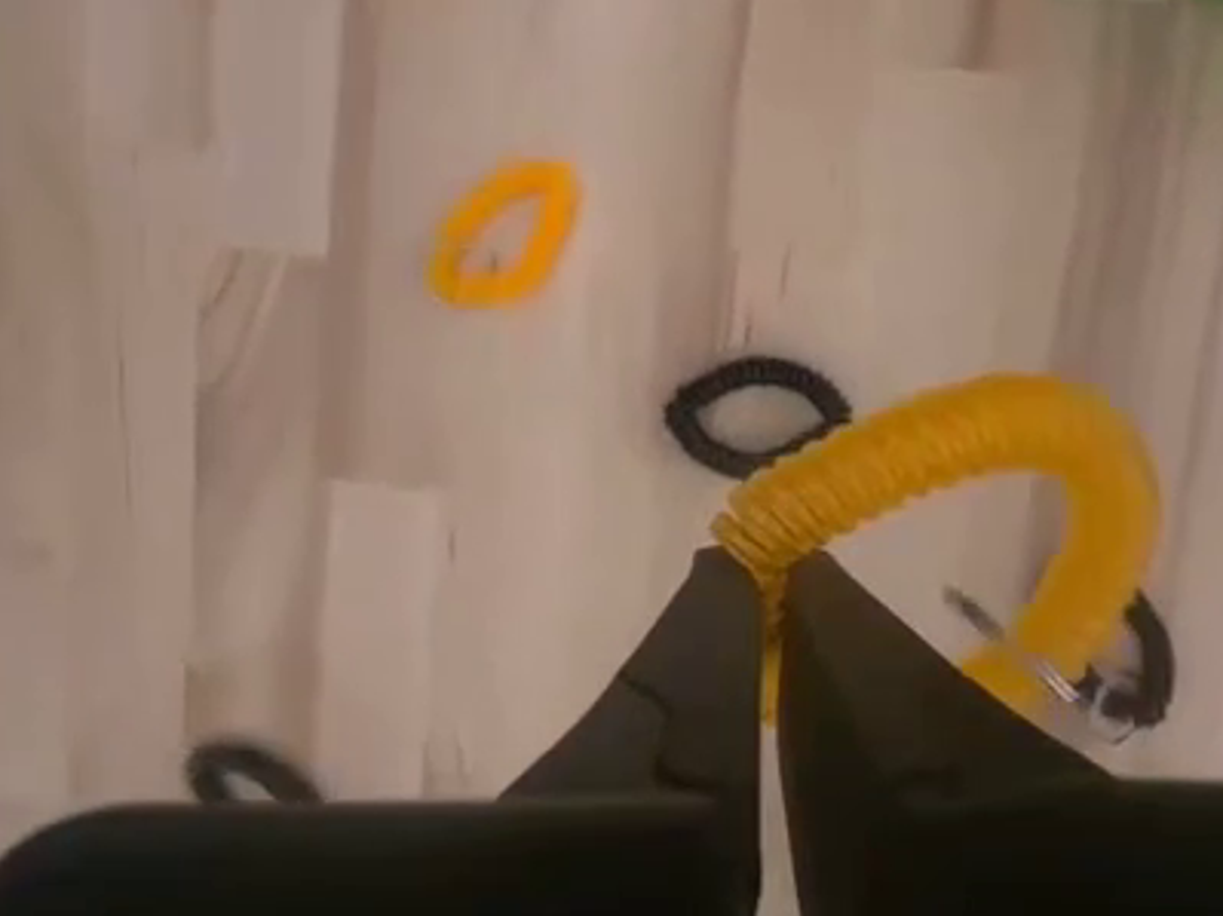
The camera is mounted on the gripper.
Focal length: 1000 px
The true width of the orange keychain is 3.8 centimetres.
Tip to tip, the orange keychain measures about 5.6 centimetres.
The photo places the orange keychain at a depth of 34.0 centimetres.
